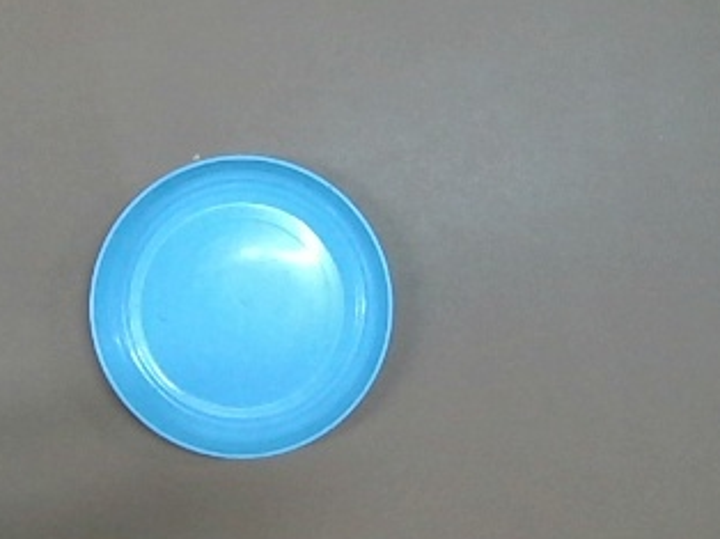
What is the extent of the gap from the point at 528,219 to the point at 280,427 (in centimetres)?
21.9

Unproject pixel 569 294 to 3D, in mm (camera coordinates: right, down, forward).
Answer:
(141, 17, 618)

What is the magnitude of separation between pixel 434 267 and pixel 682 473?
0.725ft

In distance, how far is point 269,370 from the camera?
23.37 inches

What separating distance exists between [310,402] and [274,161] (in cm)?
16.2

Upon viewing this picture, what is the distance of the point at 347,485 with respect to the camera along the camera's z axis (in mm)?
606

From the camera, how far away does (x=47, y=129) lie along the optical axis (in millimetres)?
587

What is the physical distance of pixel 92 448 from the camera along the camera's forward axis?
0.592 meters

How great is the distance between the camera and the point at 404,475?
1.998 ft

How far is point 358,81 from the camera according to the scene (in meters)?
0.605

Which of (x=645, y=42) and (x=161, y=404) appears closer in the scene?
(x=161, y=404)

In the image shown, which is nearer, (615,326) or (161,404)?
(161,404)

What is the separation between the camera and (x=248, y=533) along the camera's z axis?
60.1 centimetres

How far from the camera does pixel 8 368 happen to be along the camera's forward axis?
1.926 ft

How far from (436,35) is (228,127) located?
15.4cm

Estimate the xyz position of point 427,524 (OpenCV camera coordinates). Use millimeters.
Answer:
(45, 174, 610)

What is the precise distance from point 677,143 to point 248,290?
0.308 metres

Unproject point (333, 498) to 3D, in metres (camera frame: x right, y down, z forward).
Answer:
(-0.019, 0.156, 0.605)

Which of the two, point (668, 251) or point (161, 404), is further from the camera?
point (668, 251)

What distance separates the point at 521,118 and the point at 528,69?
0.033 meters

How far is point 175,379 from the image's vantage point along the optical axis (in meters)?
0.588
